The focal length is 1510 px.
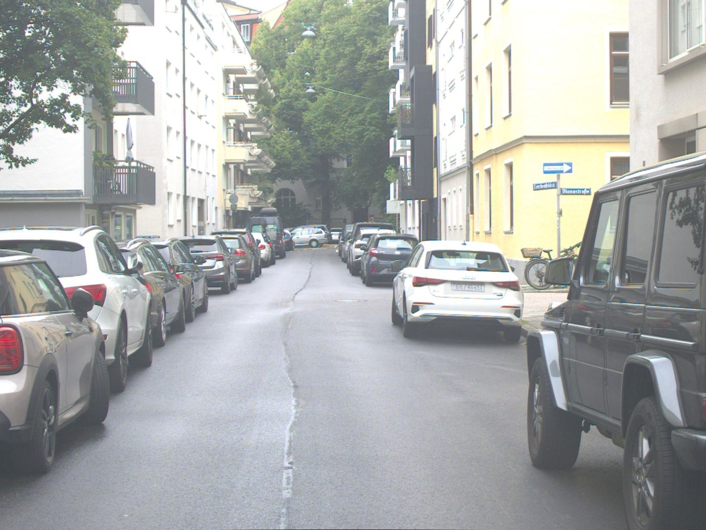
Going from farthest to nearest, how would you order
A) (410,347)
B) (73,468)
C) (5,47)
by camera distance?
(5,47)
(410,347)
(73,468)

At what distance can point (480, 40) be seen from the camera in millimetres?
53683

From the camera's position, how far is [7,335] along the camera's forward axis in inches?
362

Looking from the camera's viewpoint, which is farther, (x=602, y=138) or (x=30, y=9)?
(x=602, y=138)

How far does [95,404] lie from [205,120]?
210 ft

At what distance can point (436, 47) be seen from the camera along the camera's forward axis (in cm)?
7357

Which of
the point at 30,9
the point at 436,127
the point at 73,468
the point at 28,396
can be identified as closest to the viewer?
the point at 28,396

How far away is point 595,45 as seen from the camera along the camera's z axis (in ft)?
132

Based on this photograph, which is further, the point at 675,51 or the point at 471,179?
the point at 471,179

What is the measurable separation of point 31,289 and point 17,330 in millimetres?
268

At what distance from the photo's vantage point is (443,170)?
2747 inches

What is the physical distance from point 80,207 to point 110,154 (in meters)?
2.25

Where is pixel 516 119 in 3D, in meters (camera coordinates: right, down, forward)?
(4.82, -4.24, 44.47)

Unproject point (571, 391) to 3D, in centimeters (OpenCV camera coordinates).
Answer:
(141, 81, 979)

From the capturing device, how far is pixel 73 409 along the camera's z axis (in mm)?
9981

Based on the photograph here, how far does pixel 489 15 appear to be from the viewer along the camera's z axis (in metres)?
52.0

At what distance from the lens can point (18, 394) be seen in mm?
9178

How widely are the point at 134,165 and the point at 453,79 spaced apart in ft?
64.5

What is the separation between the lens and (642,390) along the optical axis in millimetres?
7747

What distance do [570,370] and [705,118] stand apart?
12.4 metres

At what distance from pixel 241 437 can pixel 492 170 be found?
40.5 metres

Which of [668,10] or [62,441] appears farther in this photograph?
[668,10]

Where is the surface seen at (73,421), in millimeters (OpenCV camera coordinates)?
(-1906, 1057, 10303)
